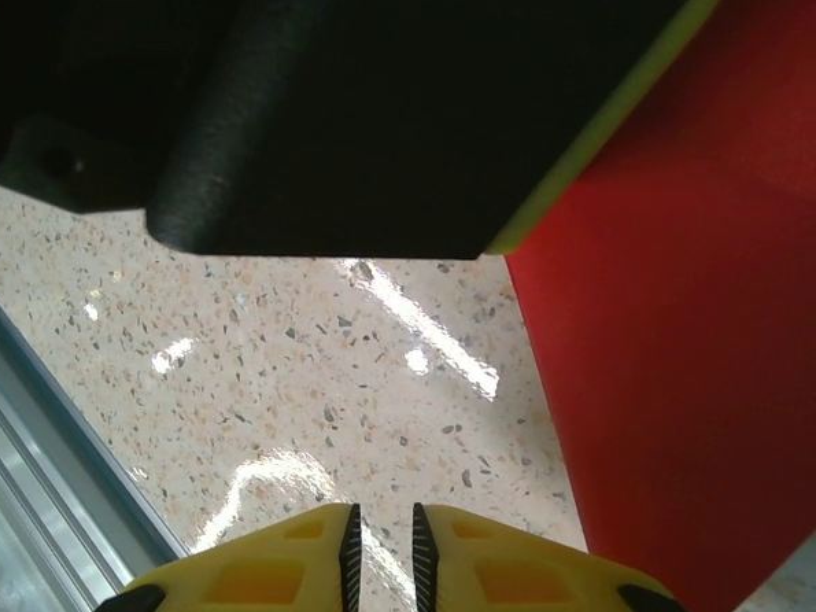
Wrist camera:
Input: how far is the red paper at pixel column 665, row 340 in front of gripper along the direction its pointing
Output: 0.013 m
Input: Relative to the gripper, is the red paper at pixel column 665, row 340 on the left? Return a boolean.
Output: False
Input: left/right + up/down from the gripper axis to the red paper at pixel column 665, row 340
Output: 0.048 m to the right and 0.031 m up
